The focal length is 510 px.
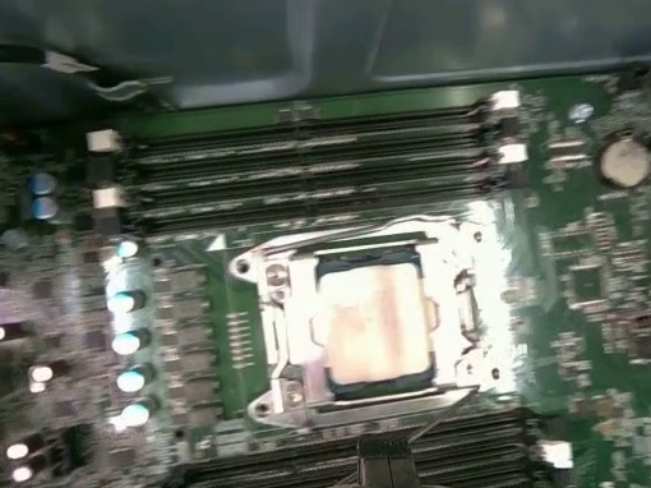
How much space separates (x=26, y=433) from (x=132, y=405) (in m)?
0.043

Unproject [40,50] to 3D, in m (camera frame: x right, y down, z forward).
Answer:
(-0.081, -0.055, 0.150)

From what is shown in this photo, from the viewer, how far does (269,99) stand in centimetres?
20.4

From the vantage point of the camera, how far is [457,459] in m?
0.194

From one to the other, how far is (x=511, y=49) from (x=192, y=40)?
0.363 feet

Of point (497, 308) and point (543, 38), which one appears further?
point (497, 308)

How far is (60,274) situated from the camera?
0.195 metres

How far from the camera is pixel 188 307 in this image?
0.190 m

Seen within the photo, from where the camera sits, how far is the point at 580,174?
0.208 metres

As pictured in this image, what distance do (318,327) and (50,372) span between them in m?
0.097

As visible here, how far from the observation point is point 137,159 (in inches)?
7.61

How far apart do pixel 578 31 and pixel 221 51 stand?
0.401 feet

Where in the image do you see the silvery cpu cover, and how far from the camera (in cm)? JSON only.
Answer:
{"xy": [453, 313], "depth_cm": 19.5}

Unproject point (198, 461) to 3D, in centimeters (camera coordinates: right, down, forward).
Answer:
(-4.8, 8.3, 19.2)

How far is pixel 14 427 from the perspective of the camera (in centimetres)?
19.0

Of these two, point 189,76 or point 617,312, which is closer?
point 189,76

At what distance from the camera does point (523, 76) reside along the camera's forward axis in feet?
0.685

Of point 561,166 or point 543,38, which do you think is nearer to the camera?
point 543,38
